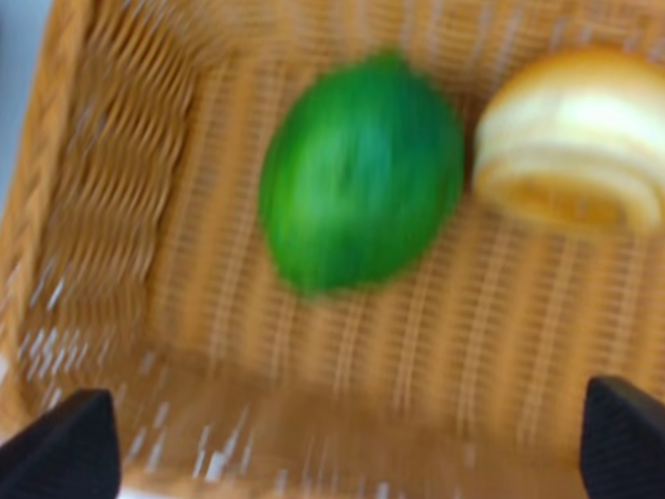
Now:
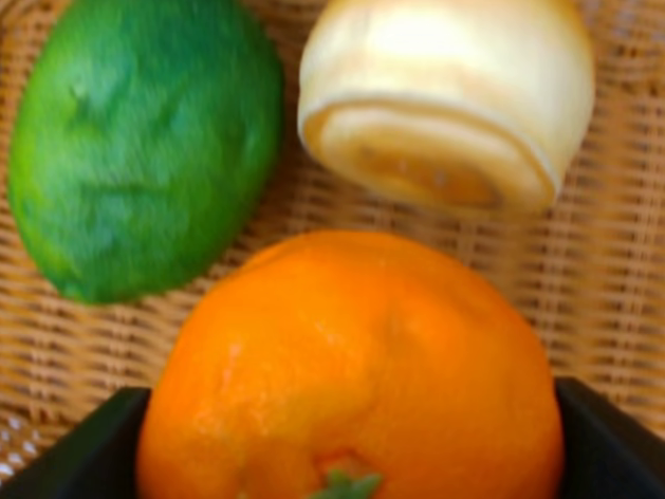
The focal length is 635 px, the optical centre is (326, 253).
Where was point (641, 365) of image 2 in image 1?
out of view
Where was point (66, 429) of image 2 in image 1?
on the gripper
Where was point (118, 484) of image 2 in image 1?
on the gripper
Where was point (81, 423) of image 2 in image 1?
on the gripper
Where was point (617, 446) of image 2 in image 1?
on the gripper
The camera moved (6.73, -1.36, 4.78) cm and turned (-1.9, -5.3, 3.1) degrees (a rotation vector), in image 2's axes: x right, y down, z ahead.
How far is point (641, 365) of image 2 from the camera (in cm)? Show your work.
Same point in image 1: out of view, so can't triangulate
Depth by eye ≈ 20.5 cm
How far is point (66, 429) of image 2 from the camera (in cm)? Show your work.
Same point in image 1: it moves with the camera, so can't triangulate
Depth by eye ≈ 10.0 cm
